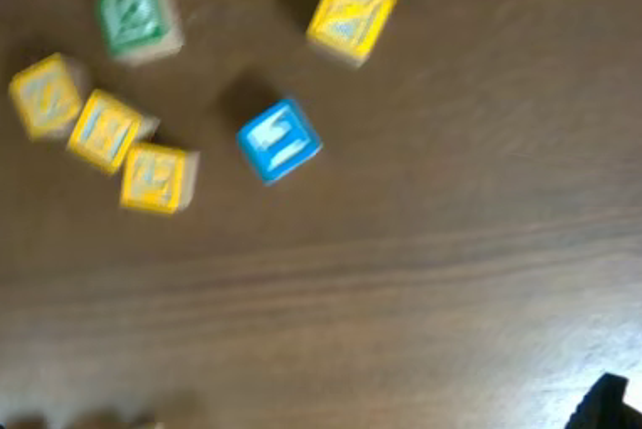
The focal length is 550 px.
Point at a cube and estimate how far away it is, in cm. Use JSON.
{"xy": [357, 4], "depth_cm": 25.7}
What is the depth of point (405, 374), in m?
0.316
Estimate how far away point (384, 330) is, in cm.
31.3
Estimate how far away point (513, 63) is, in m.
0.280
